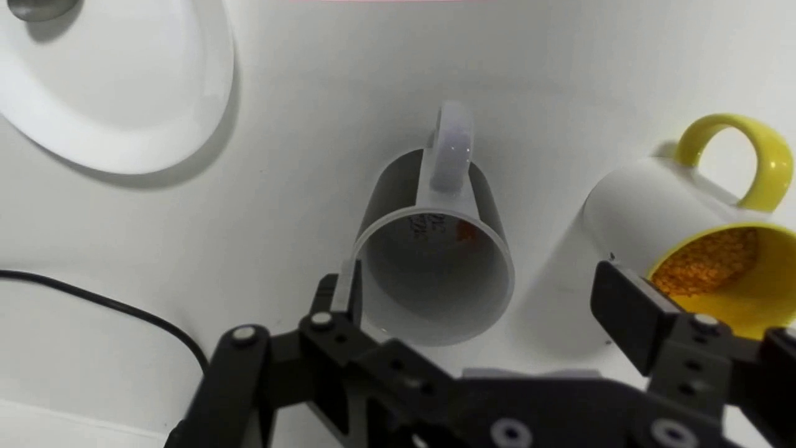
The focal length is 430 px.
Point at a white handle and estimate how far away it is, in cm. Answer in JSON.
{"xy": [460, 132], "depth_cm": 20.5}
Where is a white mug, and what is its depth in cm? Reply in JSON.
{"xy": [430, 246], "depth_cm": 31.4}
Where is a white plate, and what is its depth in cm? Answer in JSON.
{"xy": [117, 70], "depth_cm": 28.0}
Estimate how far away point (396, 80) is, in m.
0.269
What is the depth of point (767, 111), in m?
0.258
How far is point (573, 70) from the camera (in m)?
0.257
